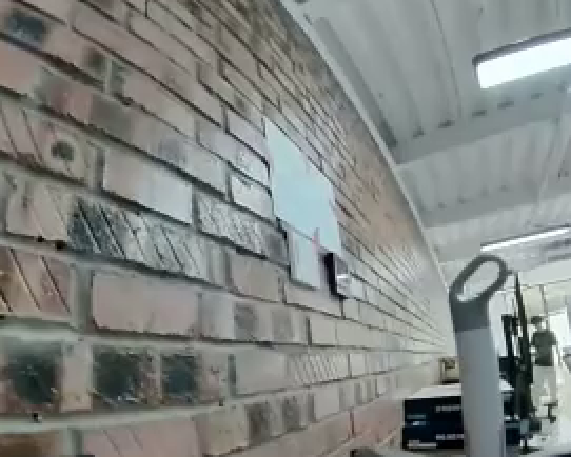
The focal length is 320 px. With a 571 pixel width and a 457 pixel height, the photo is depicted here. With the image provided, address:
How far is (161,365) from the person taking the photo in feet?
0.79

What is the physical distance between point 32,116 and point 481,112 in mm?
2766

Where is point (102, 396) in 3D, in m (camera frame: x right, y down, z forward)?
(-0.132, 0.121, 0.184)

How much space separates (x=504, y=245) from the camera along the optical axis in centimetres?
364.7

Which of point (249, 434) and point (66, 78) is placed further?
point (249, 434)

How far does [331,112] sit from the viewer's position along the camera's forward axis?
1.10 metres

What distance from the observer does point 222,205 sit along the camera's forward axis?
0.40 metres

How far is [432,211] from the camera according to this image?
360.4cm

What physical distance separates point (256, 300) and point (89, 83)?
308 millimetres

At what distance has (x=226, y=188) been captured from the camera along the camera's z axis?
0.41 m

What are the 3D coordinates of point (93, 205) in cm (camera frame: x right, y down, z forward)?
(-15.6, -2.5, 23.6)

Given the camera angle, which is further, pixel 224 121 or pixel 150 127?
pixel 224 121

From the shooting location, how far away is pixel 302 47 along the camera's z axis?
108.6 centimetres

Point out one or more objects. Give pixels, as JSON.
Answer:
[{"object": "handle", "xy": [479, 359]}]

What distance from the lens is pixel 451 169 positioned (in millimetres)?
2921

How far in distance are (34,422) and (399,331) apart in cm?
115.4

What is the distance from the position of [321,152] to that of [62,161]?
2.250 feet
